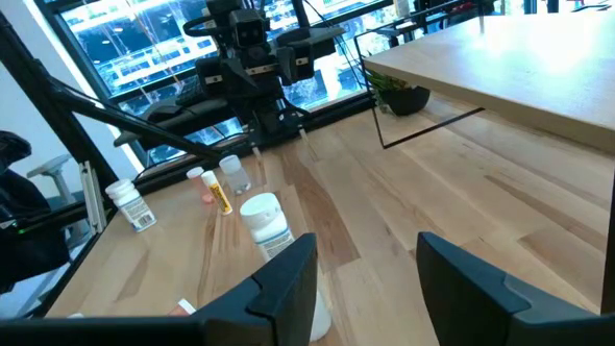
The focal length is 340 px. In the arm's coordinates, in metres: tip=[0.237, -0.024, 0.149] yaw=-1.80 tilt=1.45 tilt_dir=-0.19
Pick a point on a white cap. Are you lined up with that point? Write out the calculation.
White cap: pixel (261, 208)
Where the gripper would land if it went straight down: below the image
Error right in the image ~ -0.117 m
Error up in the image ~ 0.200 m
Image right, in the arm's axes = (cos(yaw), sin(yaw)) = (cos(-1.80), sin(-1.80)) = (-0.227, -0.974)
Image up, in the arm's axes = (-sin(yaw), cos(yaw)) = (0.974, -0.227)
Move = error right * image right + error up * image up = -0.117 * (-0.227, -0.974) + 0.200 * (0.974, -0.227) = (0.221, 0.069) m
Target = tip + move = (0.237, -0.024) + (0.221, 0.069) = (0.458, 0.045) m
Distance to move = sqrt(0.221**2 + 0.069**2) = 0.232 m
Lined up (within 0.02 m)? 0.232 >= 0.02, so no
